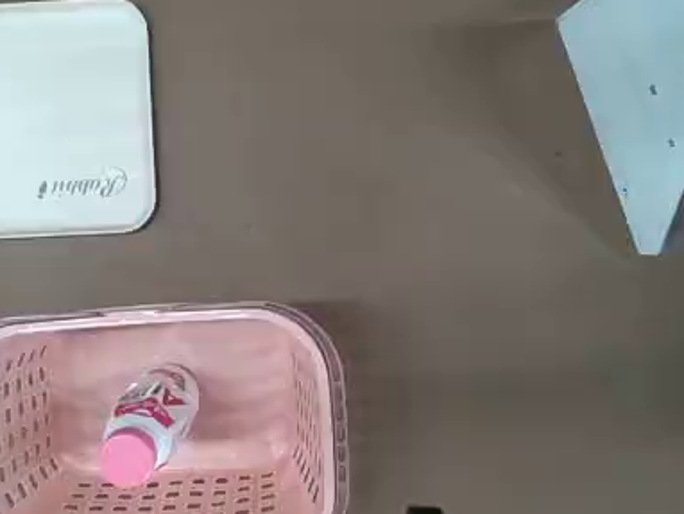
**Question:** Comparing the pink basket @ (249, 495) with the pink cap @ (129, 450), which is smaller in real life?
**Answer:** pink cap

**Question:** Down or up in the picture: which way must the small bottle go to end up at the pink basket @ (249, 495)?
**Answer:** down

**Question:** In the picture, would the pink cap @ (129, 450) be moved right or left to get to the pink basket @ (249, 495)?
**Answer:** right

